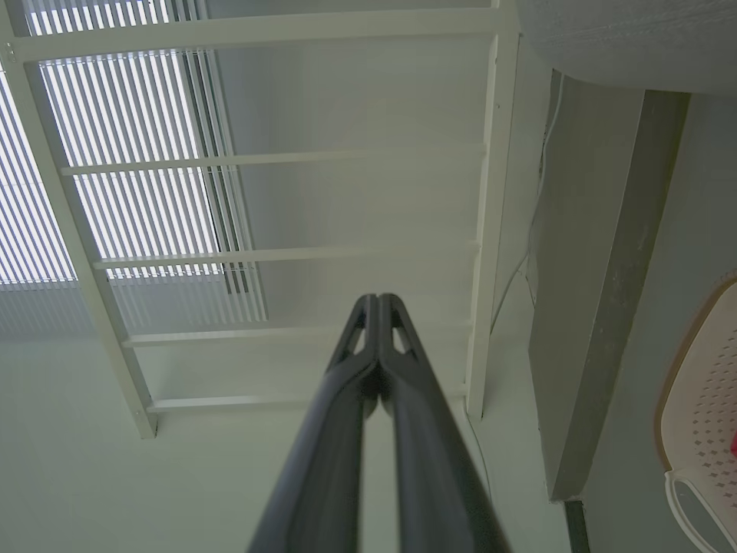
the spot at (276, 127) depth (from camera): 94.0 cm
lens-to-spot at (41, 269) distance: 112.4 cm
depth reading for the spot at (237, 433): 101.1 cm
